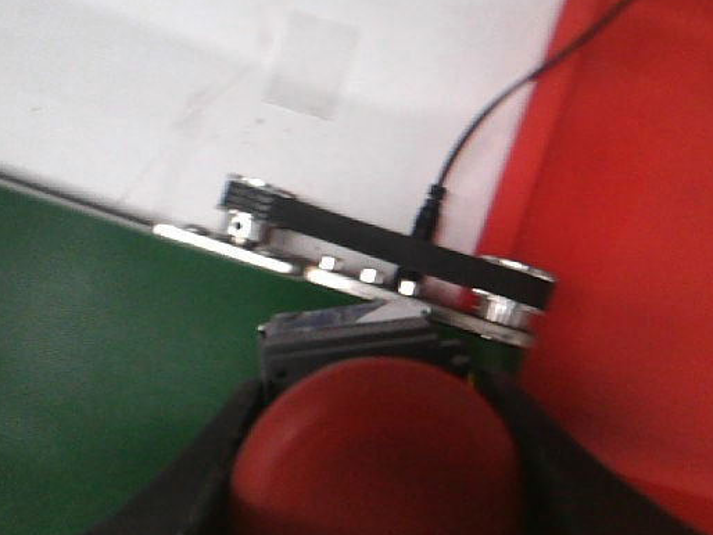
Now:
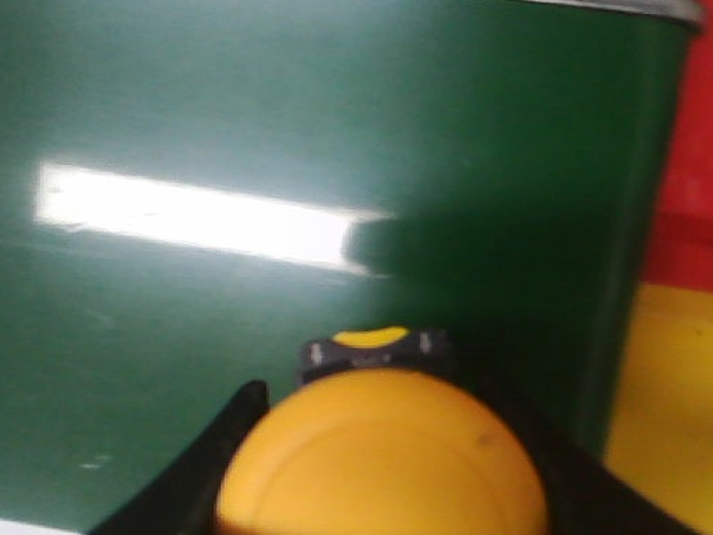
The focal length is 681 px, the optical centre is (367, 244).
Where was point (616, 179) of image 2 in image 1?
hidden
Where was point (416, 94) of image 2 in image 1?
hidden
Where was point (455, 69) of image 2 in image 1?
hidden
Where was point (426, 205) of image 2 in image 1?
hidden
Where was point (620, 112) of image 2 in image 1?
hidden
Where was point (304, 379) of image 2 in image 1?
on the gripper
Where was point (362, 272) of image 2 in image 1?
hidden
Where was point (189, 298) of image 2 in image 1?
hidden
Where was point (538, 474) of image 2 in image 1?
on the gripper
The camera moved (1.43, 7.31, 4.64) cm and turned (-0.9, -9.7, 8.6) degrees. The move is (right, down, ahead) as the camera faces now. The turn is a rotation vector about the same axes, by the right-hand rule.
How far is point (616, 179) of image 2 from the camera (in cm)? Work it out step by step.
Match in image 1: hidden, so can't triangulate
Depth ≈ 16.6 cm
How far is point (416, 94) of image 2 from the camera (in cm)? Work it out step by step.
Match in image 1: hidden, so can't triangulate
Depth ≈ 17.0 cm
